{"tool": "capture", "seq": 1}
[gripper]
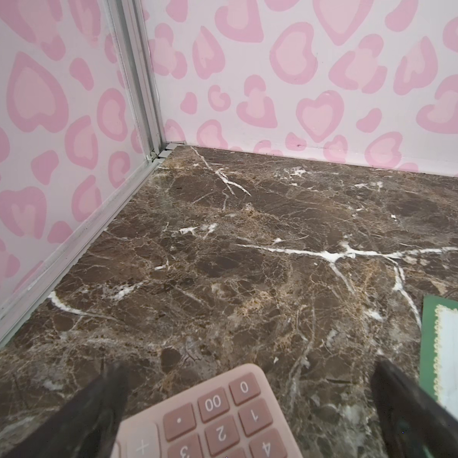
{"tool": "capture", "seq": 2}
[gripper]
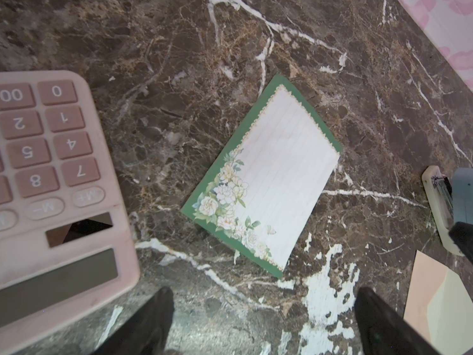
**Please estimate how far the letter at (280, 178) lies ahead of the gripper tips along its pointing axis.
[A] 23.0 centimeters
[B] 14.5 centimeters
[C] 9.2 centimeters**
[B]

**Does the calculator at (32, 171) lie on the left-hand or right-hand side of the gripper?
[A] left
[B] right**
[A]

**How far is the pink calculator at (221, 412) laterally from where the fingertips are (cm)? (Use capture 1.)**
Left: 1.5 centimeters.

